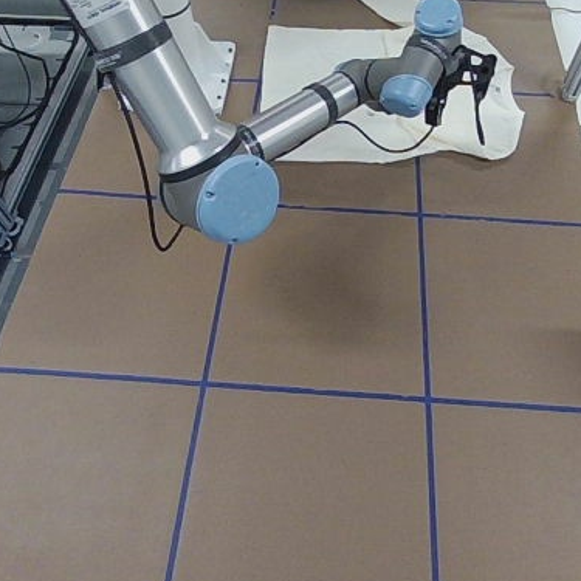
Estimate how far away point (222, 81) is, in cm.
145.7
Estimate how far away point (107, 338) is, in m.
1.073
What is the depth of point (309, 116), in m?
0.950
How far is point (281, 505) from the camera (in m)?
0.911
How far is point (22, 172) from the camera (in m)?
2.250
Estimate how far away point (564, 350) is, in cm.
106.1
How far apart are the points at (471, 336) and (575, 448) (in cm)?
24.6
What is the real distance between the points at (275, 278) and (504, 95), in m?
0.774
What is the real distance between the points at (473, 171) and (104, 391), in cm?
89.9
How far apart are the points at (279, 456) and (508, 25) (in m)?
1.318
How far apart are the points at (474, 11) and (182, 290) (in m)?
1.169
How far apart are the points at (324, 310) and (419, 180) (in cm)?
39.1
